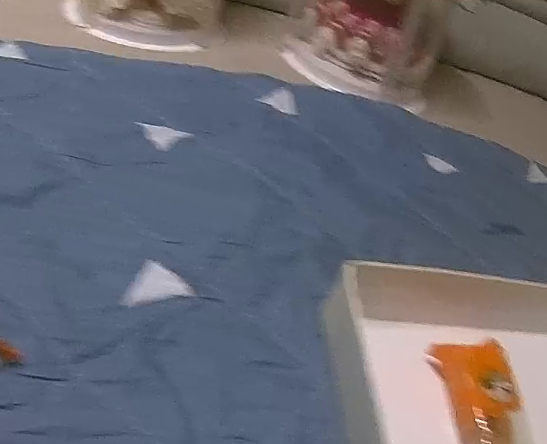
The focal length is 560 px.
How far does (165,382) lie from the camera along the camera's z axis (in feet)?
0.975

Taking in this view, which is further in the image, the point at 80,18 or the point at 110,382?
the point at 80,18

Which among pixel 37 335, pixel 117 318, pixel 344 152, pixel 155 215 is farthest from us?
pixel 344 152

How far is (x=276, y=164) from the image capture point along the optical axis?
467 millimetres

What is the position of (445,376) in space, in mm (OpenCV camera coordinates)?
(118, 98, 356)

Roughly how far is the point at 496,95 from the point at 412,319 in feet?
2.059

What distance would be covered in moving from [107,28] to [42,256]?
375mm

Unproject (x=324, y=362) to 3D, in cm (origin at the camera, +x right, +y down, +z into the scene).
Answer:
(3.3, 8.7, 34.6)

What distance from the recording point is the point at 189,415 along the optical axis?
0.289 m

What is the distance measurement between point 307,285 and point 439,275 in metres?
0.092

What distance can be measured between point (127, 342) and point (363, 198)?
9.67 inches

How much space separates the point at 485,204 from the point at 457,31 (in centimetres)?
44.6

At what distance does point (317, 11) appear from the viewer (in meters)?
0.675

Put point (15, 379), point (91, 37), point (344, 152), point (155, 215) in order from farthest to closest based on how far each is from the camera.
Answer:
point (91, 37) > point (344, 152) > point (155, 215) > point (15, 379)

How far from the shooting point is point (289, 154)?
48.4cm

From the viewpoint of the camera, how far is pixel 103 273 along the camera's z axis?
0.335 meters

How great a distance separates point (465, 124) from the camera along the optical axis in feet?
2.420

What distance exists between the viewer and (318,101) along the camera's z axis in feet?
1.853

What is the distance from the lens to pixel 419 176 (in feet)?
1.730

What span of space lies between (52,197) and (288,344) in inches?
7.39

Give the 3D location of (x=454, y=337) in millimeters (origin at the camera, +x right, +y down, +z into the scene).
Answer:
(137, 80, 397)

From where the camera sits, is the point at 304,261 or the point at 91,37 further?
the point at 91,37

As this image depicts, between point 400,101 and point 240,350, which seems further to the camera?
point 400,101
